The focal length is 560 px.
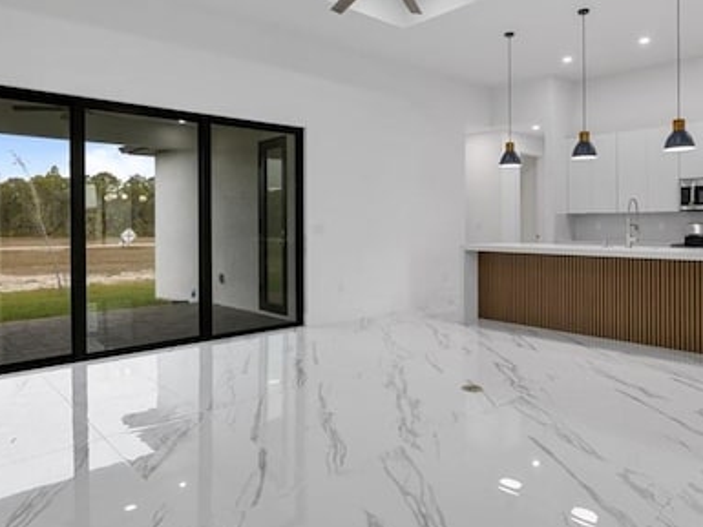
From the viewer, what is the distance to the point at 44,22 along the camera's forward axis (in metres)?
4.33

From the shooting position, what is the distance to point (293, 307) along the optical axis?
6.19 meters

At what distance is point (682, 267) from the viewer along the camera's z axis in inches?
188

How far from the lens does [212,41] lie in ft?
17.3

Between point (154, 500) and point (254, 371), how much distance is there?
2.03 metres

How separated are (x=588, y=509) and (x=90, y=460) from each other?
2.28m

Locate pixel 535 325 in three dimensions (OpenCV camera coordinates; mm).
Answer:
(1978, 648, 5941)

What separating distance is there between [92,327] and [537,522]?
4035mm

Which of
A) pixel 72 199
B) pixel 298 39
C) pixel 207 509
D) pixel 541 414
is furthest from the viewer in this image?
pixel 298 39

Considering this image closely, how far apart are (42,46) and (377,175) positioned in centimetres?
370

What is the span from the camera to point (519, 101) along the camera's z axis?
25.2 ft

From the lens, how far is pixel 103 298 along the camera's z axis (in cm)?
495

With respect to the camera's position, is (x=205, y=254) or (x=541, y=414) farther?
(x=205, y=254)

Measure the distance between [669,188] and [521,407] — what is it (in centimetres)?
466

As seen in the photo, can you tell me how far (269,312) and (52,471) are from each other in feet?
11.5

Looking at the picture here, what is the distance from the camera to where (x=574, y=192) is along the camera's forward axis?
751cm

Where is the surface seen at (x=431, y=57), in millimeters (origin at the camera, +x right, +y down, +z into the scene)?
(984, -2522, 6590)

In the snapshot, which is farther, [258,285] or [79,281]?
[258,285]

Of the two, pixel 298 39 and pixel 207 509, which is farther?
pixel 298 39

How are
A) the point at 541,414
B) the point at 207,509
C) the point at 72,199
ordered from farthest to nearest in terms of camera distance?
the point at 72,199 → the point at 541,414 → the point at 207,509

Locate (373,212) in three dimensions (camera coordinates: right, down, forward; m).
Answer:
(0.28, -0.64, 6.73)

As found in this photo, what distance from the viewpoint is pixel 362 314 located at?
667cm

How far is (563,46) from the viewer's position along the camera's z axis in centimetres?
608
